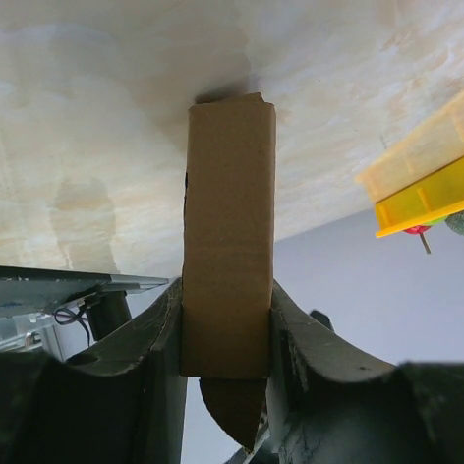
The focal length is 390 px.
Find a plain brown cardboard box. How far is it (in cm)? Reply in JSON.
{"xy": [230, 194], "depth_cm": 11.6}
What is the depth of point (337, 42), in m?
0.116
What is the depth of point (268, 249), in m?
0.117
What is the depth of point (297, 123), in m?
0.173
